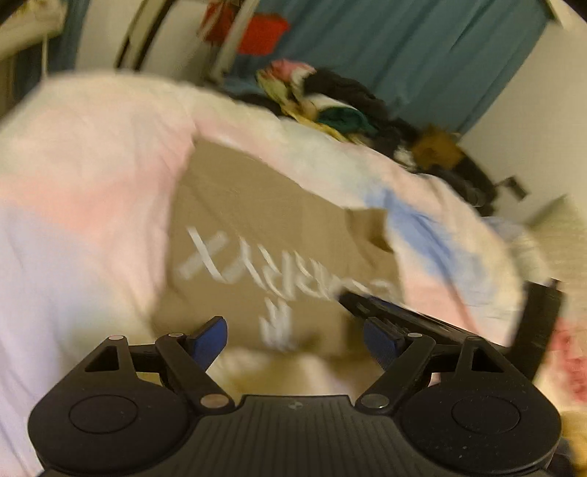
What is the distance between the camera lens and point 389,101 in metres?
1.395

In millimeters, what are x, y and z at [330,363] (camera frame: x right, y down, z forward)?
(31, 99, 231)

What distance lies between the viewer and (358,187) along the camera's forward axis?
0.502m

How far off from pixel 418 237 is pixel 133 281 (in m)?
0.493

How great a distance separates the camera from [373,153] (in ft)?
2.159

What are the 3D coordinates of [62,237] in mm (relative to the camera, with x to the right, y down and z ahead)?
(-212, -14, 179)

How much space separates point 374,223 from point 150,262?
28.8 centimetres

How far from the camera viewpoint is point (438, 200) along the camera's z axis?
672 millimetres

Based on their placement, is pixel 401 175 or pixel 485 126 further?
pixel 485 126

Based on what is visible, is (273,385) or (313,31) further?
(313,31)

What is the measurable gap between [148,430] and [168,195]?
0.877 ft

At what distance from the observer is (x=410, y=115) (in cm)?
153.1

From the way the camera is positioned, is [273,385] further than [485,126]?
No

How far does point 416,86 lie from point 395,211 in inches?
52.84

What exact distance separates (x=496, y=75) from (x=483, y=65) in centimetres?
15.9

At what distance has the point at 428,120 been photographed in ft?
5.122

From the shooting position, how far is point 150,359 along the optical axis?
0.267 feet

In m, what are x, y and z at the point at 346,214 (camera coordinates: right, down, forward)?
(0.069, -0.054, 0.361)

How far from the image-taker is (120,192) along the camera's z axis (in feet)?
0.785

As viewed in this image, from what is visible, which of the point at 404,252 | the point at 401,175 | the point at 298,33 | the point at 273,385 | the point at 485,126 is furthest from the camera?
the point at 485,126

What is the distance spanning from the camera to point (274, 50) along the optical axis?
3.744 ft

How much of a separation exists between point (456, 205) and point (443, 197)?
6.4 cm

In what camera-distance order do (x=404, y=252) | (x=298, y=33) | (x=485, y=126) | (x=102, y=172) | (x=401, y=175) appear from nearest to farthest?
(x=102, y=172), (x=404, y=252), (x=401, y=175), (x=298, y=33), (x=485, y=126)
